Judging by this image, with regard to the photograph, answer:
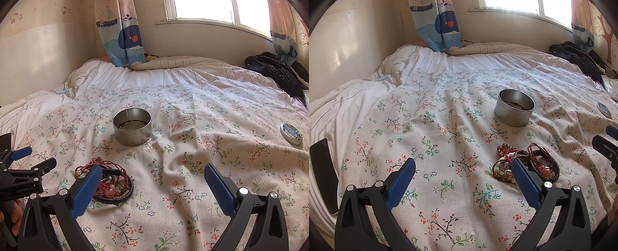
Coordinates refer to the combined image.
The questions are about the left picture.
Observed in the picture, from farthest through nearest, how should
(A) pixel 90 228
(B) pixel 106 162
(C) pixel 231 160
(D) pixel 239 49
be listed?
(D) pixel 239 49 → (B) pixel 106 162 → (C) pixel 231 160 → (A) pixel 90 228

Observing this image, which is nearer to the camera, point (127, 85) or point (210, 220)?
point (210, 220)

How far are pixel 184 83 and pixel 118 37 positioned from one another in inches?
26.86

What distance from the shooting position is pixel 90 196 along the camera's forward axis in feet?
0.25

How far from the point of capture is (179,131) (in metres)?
0.29

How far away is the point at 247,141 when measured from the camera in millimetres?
203

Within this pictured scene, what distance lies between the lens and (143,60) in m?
0.92

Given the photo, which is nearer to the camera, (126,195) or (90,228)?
(90,228)

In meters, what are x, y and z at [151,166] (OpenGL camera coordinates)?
(-0.005, -0.082, -0.240)

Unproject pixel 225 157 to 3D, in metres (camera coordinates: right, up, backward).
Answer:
(0.141, -0.062, -0.213)

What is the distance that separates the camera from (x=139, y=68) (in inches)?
36.13

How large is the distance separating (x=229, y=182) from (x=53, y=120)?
0.56 metres

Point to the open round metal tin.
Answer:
(132, 126)

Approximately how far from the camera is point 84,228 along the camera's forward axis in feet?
0.37

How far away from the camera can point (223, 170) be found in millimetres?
201

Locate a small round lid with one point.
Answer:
[291,134]

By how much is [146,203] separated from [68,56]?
114.6 centimetres

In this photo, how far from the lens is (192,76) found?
67.1 cm

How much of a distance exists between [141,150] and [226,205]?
22.6 cm
